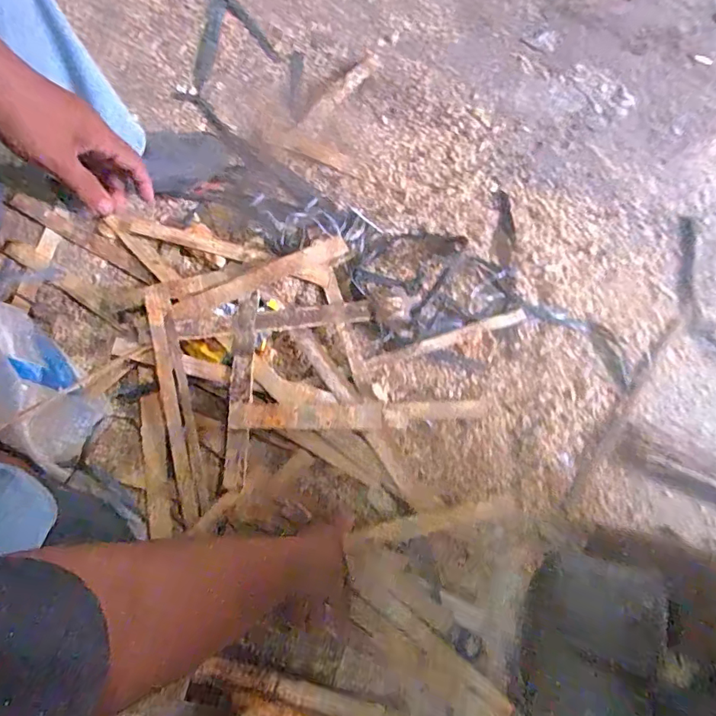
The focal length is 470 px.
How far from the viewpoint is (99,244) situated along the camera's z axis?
2.496 feet

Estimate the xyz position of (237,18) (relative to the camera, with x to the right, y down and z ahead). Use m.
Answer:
(-0.226, -0.635, 0.889)

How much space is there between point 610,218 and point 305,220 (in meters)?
0.537

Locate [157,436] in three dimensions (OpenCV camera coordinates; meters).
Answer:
(-0.294, 0.115, 0.684)

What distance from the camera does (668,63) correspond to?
0.916 m

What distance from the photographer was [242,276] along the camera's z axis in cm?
74.2

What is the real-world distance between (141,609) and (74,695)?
112mm

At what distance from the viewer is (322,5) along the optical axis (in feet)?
2.992

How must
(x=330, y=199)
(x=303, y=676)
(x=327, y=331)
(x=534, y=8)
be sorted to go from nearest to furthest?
(x=303, y=676) → (x=327, y=331) → (x=330, y=199) → (x=534, y=8)

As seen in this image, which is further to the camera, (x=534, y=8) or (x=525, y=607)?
(x=534, y=8)

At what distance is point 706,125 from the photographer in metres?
0.897

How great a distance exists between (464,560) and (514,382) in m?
0.283

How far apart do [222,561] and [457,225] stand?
2.109 feet

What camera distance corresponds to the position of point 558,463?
0.708 m

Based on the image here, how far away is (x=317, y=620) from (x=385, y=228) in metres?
0.611

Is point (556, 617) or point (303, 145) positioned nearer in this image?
point (556, 617)

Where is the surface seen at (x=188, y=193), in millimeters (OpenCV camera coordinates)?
(-290, -280, 806)

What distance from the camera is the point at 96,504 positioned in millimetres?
643

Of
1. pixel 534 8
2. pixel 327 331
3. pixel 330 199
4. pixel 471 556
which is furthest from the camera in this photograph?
pixel 534 8

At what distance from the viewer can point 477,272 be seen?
785mm

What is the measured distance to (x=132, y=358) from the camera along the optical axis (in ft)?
2.260

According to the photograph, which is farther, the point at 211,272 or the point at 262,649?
the point at 211,272

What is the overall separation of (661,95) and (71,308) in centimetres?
110.9
